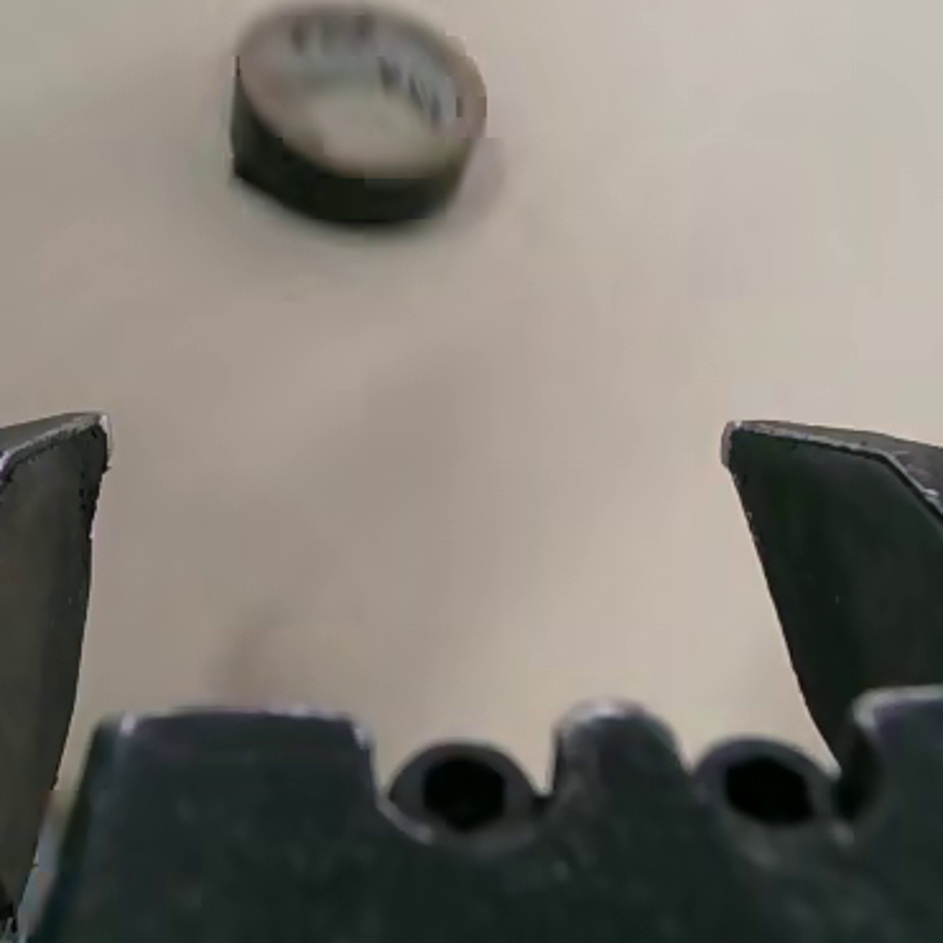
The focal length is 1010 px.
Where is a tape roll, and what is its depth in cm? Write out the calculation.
Location: (360, 105)
Edge pixels: (233, 113), (485, 113)
Apparent span = 485 − 233 = 252 px
Real span ≈ 5.1 cm
Distance = focal length × real span ÷ apparent span = 1010 × 5.1 ÷ 252 = 20.4 cm
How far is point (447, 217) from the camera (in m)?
0.204
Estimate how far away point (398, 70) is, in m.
0.208
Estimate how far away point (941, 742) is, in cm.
5.0
